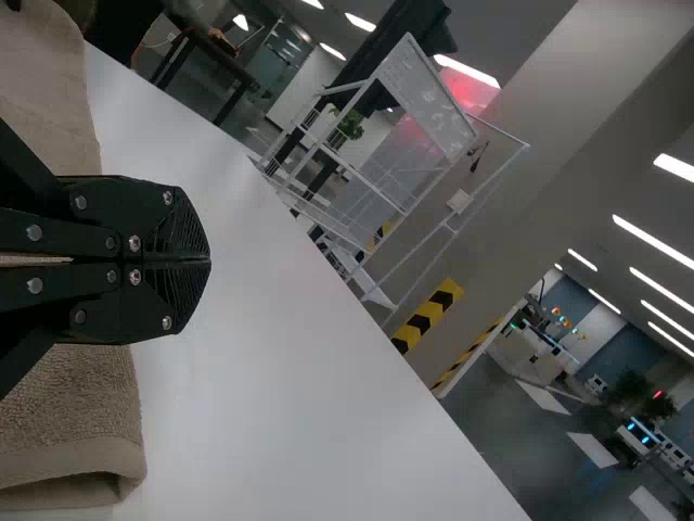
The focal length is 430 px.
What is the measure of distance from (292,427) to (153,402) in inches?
4.27

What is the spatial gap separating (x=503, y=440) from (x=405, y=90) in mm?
3028

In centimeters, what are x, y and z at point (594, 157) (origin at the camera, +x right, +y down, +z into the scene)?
(130.9, -54.0, 228.6)

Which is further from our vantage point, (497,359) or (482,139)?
(497,359)

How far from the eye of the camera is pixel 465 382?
422.8 cm

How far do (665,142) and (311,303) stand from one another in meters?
2.909

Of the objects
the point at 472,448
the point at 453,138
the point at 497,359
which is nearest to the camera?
the point at 472,448

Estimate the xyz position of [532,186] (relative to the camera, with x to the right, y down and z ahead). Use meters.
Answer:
(0.960, -0.381, 2.258)

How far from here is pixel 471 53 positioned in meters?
5.572

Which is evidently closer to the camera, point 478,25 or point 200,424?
point 200,424

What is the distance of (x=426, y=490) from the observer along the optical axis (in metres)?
0.376

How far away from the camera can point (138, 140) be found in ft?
1.993

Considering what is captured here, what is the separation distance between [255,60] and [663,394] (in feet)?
32.551

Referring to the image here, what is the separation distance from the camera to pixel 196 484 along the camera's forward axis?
0.225 m

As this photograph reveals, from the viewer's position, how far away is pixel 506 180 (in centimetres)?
236.0

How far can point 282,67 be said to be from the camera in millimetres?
7959

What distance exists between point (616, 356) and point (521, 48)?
681.2 centimetres

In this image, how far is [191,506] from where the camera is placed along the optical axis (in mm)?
214

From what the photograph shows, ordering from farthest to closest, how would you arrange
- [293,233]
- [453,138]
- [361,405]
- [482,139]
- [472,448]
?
[482,139] → [453,138] → [293,233] → [472,448] → [361,405]

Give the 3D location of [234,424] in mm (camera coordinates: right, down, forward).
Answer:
(-78, 111, 282)

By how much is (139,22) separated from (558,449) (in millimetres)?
5269

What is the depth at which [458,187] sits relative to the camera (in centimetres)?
254.9

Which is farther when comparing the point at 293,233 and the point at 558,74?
the point at 558,74
